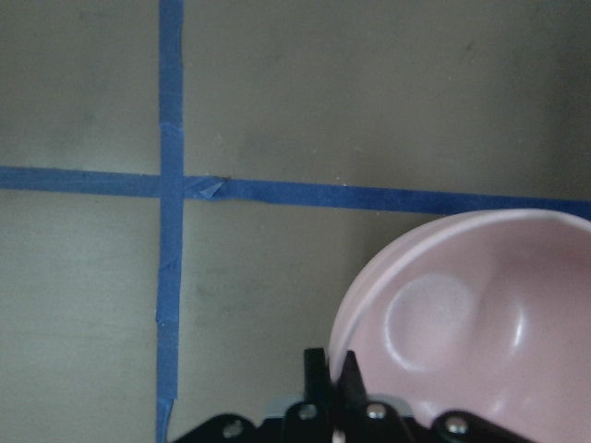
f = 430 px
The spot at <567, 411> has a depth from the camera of seventeen centimetres.
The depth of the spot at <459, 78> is eighteen centimetres.
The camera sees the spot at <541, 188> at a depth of nineteen centimetres.
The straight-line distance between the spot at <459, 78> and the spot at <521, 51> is three centimetres.
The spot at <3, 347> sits twenty centimetres from the camera.
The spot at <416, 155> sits eighteen centimetres from the camera.
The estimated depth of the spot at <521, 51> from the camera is eighteen centimetres.
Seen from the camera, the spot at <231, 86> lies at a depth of eighteen centimetres.
